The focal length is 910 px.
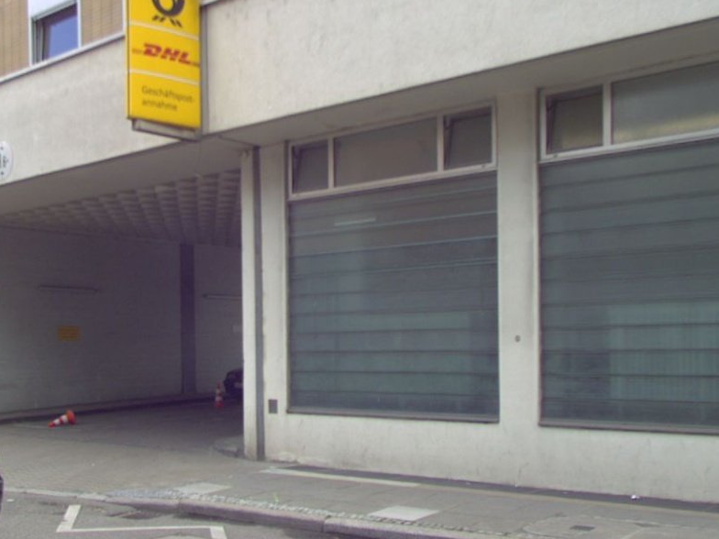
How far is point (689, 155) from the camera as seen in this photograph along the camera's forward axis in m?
9.07

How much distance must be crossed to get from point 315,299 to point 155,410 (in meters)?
10.1

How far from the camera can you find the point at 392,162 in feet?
35.8

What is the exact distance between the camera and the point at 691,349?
9.00 metres

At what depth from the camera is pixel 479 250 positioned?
33.6ft

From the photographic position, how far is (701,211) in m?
8.93

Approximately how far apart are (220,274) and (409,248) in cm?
1372

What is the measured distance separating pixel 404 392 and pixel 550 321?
1934 millimetres

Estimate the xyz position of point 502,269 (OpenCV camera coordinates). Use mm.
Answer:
(1471, 17, 9954)

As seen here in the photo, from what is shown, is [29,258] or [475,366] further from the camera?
[29,258]

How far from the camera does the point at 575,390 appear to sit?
9688 millimetres

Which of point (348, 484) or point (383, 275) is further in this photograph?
point (383, 275)

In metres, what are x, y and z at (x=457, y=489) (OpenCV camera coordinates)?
(0.99, 2.21, 9.49)

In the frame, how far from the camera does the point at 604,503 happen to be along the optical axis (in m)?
8.66

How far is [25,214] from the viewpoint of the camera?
55.6 ft

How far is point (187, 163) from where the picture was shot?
42.2ft

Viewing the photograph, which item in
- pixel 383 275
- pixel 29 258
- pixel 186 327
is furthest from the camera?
pixel 186 327

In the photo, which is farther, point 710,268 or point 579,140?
point 579,140

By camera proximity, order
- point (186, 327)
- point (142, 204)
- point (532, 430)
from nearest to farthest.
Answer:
point (532, 430)
point (142, 204)
point (186, 327)

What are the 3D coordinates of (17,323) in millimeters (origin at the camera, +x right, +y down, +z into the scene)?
(-7201, 1066, 18555)

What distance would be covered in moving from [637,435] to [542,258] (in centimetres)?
196

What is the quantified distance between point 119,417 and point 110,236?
418 centimetres

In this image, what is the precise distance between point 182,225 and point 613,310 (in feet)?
37.4
